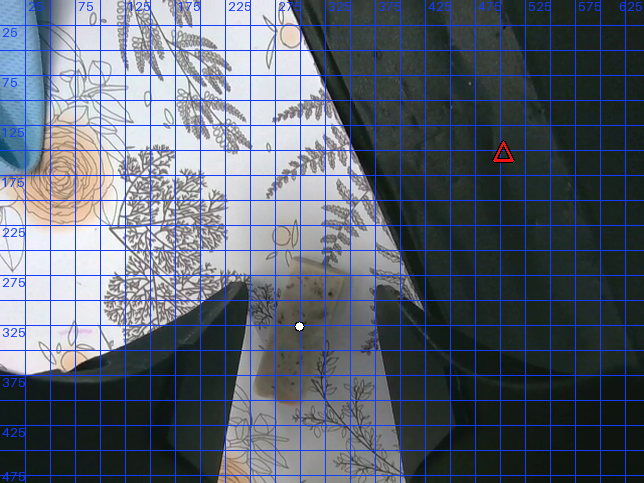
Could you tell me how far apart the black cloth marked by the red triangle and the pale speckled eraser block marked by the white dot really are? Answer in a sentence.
The straight-line distance between the black cloth marked by the red triangle and the pale speckled eraser block marked by the white dot is 3.9 in.
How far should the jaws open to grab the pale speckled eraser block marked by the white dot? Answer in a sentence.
Width-wise, the pale speckled eraser block marked by the white dot comes in at 0.8 in.
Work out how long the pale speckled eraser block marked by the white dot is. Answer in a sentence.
Lengthwise, the pale speckled eraser block marked by the white dot comes in at around 2.2 in.
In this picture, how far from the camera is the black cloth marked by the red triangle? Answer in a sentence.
The scene depth at the black cloth marked by the red triangle is 5.7 in.
